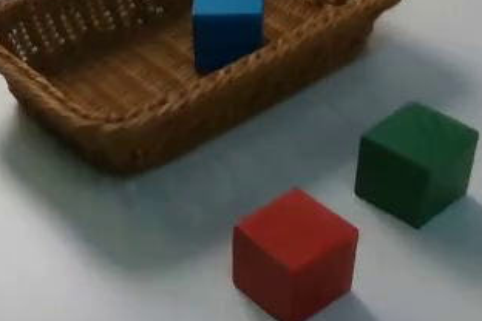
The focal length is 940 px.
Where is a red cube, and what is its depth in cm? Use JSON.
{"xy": [292, 247], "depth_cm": 51.2}
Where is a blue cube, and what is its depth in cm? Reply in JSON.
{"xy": [227, 8], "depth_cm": 67.1}
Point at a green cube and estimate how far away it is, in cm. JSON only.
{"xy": [416, 155], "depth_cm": 56.1}
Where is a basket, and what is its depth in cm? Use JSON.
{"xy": [90, 43], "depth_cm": 74.7}
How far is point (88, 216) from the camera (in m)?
0.62
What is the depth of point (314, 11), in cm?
76.4
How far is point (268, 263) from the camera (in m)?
0.52
